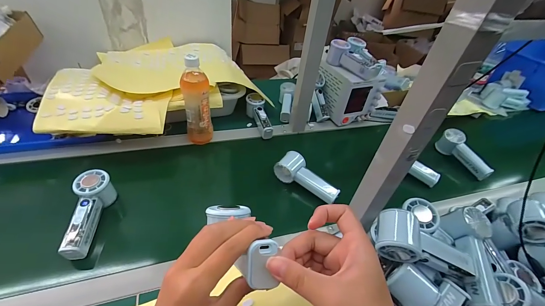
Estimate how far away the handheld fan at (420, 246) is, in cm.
37.8
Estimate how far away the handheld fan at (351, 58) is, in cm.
70.6
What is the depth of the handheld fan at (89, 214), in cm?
45.6
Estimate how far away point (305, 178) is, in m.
0.55
